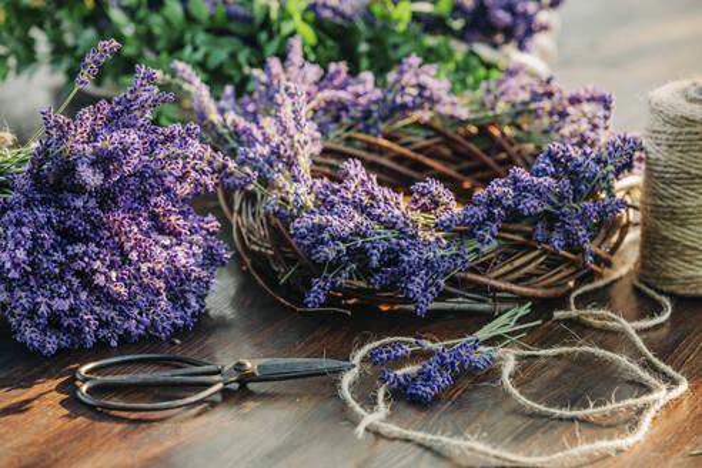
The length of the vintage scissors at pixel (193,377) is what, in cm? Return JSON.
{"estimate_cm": 16.4}
